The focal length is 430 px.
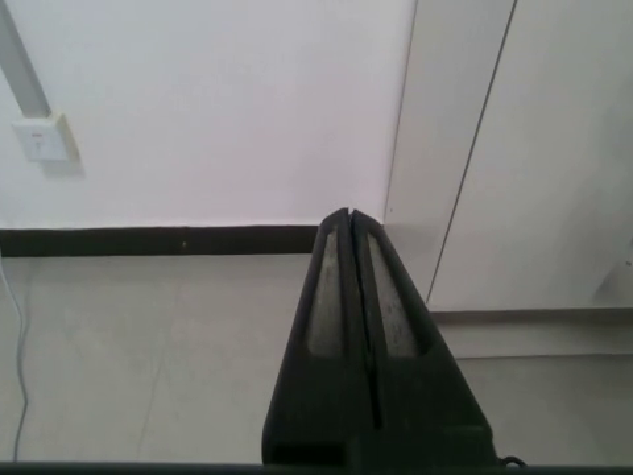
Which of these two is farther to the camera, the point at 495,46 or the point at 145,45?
the point at 145,45

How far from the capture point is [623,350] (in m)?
0.72

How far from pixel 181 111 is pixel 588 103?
0.54 meters

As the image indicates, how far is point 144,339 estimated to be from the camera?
726mm

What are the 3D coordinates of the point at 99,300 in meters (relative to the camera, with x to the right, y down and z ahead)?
(-0.394, 0.114, 0.779)

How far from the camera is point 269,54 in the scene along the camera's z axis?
62.0 centimetres

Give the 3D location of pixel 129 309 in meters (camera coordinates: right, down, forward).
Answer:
(-0.334, 0.129, 0.767)

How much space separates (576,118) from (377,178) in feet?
1.26

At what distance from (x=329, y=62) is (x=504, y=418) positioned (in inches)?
23.32

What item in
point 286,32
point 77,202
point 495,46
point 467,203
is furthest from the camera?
point 77,202

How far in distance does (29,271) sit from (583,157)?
0.92 m

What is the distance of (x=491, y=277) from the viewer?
22.00 inches

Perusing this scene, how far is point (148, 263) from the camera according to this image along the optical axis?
0.84 meters

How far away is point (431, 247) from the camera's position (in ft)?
1.77

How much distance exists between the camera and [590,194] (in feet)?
1.57

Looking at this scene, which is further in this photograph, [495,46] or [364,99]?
[364,99]

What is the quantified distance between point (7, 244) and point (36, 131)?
29.1 cm

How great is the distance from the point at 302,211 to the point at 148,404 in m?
0.41

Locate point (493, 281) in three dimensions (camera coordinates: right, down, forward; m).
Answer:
(0.233, 0.058, 0.566)

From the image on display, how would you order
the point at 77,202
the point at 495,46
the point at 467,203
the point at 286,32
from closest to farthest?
the point at 495,46
the point at 467,203
the point at 286,32
the point at 77,202

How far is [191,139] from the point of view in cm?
70.0

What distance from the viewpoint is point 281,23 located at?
1.945ft

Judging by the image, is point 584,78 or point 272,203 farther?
point 272,203
